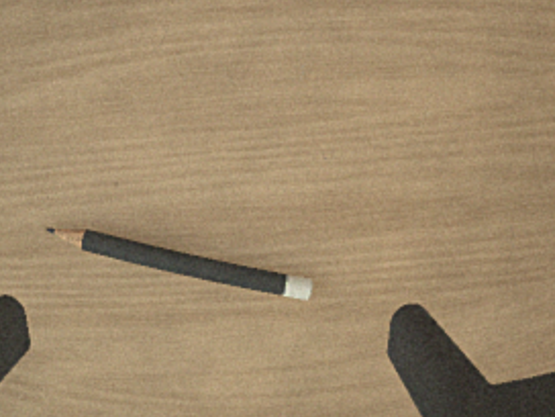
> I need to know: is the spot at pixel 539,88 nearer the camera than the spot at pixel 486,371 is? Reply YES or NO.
YES.
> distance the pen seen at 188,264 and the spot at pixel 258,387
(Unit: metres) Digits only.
0.086
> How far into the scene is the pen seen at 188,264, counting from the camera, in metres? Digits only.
0.215
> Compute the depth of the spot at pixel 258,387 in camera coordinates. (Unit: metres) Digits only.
0.247
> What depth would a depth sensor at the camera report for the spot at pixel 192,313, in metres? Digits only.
0.233
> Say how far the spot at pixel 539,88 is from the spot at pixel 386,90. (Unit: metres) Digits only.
0.091
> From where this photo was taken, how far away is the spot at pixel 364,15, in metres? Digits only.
0.203
